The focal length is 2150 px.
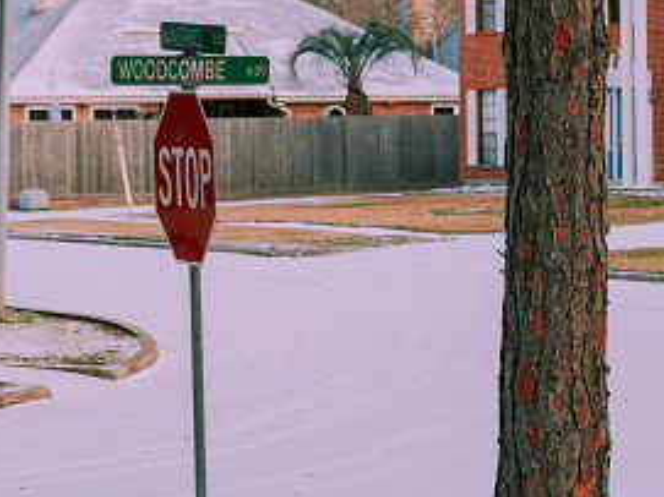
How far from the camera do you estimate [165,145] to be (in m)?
10.8

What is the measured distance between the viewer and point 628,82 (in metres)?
49.4

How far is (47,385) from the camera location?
58.0 feet

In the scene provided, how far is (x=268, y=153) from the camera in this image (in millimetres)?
56317

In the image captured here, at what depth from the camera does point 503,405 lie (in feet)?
16.0

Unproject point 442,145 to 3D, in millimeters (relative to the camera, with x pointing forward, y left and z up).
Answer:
(59294, -3059, 2843)

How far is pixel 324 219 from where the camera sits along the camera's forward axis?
42.3 metres

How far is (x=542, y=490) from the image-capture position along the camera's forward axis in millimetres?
4798

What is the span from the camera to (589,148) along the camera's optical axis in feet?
15.6

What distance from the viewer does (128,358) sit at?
1948 cm
